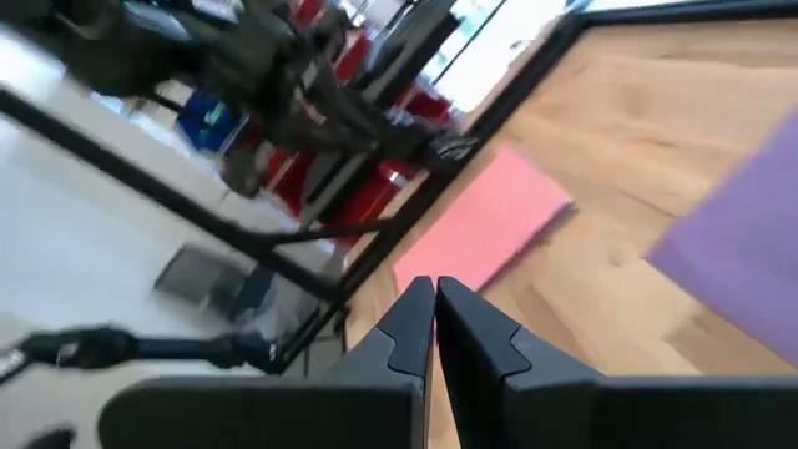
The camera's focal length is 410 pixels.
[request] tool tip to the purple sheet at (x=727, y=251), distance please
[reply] 337 millimeters
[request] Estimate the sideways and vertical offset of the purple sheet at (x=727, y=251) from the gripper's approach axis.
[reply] 256 millimeters to the right, then 79 millimeters down
